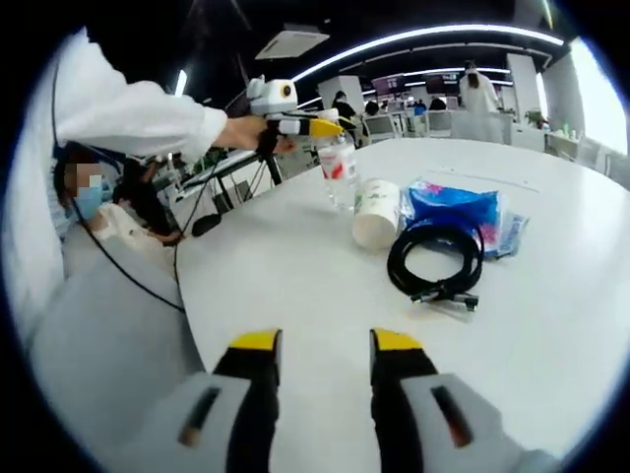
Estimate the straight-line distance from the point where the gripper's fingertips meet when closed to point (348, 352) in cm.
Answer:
4.1

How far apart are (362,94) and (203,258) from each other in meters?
5.938

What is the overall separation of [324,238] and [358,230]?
76 mm

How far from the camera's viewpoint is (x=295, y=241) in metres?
0.320

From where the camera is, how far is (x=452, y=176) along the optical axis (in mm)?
392

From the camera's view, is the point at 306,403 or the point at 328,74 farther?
the point at 328,74

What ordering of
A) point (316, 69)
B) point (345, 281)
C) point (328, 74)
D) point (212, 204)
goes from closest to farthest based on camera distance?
point (345, 281) → point (212, 204) → point (316, 69) → point (328, 74)

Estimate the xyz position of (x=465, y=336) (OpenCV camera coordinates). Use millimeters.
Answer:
(113, 77, 123)

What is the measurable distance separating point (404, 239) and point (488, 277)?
4.27 inches

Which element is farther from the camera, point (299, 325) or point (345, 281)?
point (345, 281)

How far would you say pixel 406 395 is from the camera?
50mm

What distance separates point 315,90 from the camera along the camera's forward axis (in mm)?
4666

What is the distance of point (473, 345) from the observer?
11.3 centimetres

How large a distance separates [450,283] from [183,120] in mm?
394

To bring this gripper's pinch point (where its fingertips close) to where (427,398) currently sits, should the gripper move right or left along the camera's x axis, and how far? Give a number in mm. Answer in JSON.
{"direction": "right", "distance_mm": 22}

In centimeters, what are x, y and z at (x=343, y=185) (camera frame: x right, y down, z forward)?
(3.1, -8.6, 32.3)

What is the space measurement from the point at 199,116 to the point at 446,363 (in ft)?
1.387

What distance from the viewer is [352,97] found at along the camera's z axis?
179.49 inches

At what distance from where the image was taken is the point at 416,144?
2.590 feet

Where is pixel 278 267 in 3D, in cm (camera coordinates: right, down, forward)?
(-6.1, 3.8, 27.3)

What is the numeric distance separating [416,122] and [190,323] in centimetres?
497.6

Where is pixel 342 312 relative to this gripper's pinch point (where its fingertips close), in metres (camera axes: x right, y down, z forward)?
(0.006, 0.013, 0.056)

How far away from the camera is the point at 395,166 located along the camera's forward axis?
54.5 cm

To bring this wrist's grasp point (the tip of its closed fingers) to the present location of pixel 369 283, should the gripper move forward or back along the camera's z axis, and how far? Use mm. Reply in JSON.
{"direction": "forward", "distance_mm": 79}

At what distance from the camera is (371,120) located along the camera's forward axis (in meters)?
2.497

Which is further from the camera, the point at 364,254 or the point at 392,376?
the point at 364,254

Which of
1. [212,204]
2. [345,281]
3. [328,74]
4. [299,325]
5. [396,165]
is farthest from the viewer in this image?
[328,74]
